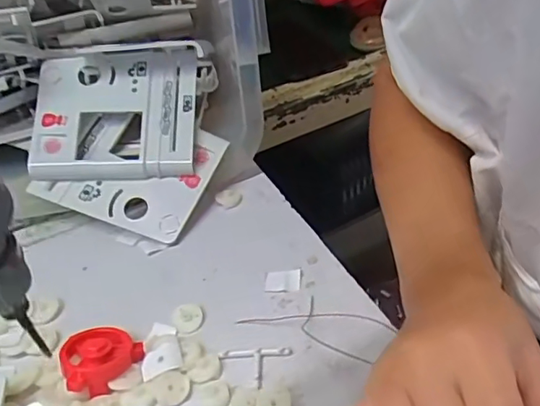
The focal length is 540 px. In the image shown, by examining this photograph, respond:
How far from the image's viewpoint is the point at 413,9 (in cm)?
34.6

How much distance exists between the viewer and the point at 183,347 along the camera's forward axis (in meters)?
0.40

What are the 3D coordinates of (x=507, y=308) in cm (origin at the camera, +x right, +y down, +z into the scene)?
(11.4, 5.1, 25.1)

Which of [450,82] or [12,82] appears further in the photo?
[12,82]

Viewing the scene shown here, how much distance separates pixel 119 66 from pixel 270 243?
221mm

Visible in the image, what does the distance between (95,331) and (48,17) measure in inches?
14.83

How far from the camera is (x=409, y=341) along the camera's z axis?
24.5cm

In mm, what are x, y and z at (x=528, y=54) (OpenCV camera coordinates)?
(137, -79, 275)

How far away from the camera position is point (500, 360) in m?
0.22

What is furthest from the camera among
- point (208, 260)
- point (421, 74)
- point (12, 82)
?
point (12, 82)

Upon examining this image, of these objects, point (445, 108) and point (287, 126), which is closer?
point (445, 108)

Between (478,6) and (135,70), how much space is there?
0.33 meters

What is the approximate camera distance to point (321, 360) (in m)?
0.37

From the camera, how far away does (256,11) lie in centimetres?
44.9

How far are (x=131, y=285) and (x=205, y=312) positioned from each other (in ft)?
0.23

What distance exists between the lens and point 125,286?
443 millimetres

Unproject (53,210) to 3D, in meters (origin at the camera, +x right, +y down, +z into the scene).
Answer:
(-0.198, 0.007, 0.513)

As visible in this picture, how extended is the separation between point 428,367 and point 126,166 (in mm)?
339

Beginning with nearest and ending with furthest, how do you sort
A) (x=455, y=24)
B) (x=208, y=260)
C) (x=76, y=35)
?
(x=455, y=24), (x=208, y=260), (x=76, y=35)

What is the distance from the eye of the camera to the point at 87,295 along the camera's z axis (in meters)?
0.45

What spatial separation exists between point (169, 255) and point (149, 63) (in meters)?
0.18

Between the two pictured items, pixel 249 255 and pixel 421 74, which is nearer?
pixel 421 74

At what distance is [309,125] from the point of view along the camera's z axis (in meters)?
0.64
